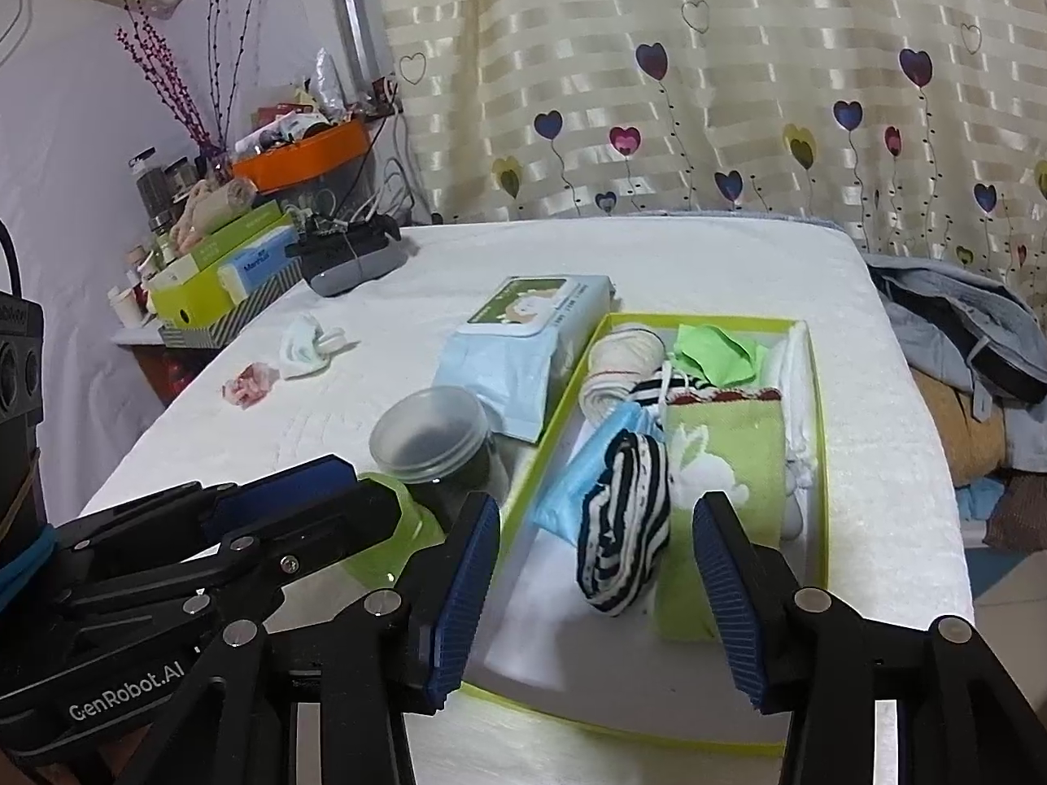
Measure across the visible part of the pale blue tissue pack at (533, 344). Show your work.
True size ≈ 7.7 cm
Endpoints: (476, 312), (574, 367)
Size in the image = √((574 − 476)² + (367 − 312)²) = 112 px
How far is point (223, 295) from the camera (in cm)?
62.8
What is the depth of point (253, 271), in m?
0.620
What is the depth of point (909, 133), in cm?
61.1
